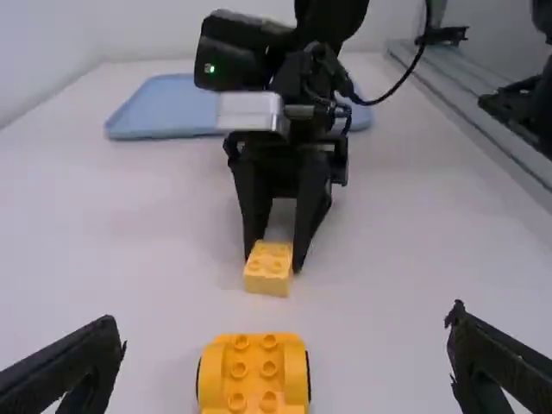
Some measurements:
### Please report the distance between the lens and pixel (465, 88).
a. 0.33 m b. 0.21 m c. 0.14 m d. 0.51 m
d

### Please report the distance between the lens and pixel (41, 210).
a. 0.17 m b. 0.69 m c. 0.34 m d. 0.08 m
c

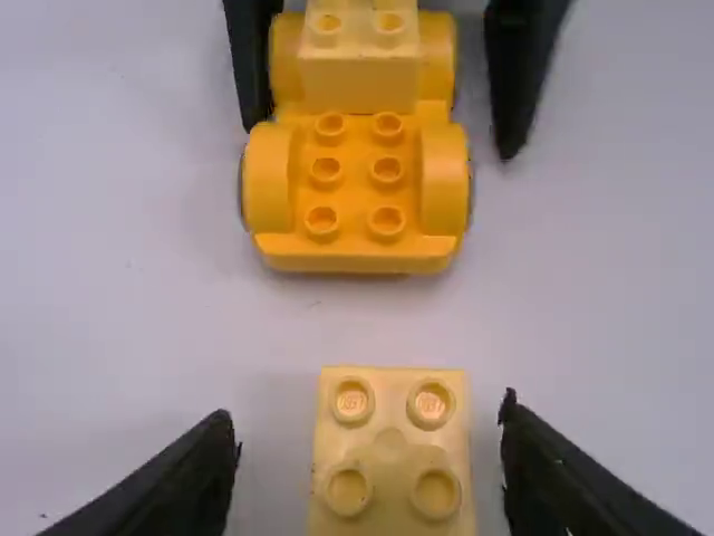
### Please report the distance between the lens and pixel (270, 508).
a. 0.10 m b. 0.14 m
a

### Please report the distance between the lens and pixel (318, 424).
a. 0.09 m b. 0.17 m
a

